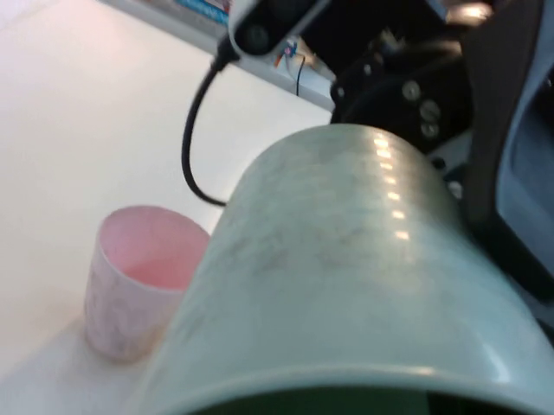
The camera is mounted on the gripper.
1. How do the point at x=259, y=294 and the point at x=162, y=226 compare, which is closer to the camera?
the point at x=259, y=294
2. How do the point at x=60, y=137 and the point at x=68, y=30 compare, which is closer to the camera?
the point at x=60, y=137
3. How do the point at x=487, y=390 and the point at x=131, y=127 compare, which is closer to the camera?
the point at x=487, y=390
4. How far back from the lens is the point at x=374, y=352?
7.0cm
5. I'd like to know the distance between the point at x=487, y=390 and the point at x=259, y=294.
3.6cm
